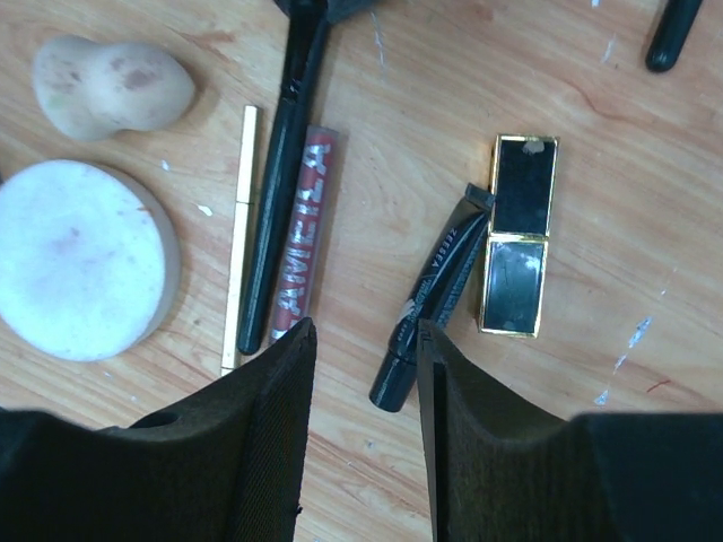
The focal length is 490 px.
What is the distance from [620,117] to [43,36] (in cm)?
24.6

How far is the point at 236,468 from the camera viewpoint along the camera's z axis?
0.234 ft

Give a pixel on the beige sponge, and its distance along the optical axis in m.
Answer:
[111, 85], 0.181 m

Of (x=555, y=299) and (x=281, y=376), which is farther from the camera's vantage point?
(x=555, y=299)

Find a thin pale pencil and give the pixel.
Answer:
[241,237]

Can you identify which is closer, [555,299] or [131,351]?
[555,299]

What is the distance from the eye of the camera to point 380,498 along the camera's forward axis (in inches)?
8.75

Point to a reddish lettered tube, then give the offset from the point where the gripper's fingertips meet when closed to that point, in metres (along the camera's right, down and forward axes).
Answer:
(297, 243), offset (-0.028, -0.030, 0.049)

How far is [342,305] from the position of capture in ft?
0.696

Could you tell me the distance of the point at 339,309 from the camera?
21.3 centimetres

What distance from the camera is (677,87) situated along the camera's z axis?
17.9 centimetres

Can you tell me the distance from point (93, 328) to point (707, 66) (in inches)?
10.76

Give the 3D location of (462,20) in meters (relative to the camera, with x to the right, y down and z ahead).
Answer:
(0.040, -0.099, 0.188)

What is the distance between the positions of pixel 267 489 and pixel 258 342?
0.126 meters

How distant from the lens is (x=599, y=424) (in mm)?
33

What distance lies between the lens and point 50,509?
0.038 meters

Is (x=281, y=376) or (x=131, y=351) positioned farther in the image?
(x=131, y=351)

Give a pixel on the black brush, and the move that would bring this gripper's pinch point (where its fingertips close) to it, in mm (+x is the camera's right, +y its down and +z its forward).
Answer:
(280,192), offset (-35, -50, 49)

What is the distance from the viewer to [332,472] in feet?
0.735

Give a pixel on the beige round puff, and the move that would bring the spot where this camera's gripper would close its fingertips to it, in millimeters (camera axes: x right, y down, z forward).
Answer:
[71, 260], offset (-127, -23, 67)

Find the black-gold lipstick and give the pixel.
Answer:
(515, 243)

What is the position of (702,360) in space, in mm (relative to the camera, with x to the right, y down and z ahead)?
(140, 37, 191)

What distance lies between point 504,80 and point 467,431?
0.529ft
